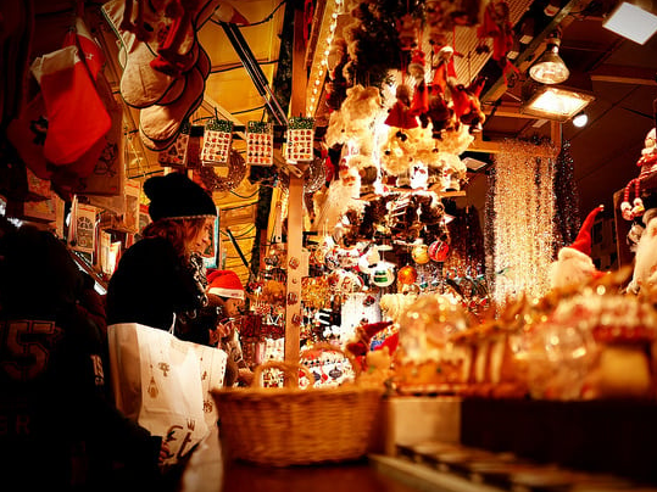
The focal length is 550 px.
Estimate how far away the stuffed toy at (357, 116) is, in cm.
257.0
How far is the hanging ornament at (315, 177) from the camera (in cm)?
434.4
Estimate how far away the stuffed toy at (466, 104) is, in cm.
230.5
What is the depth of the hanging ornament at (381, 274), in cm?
569.9
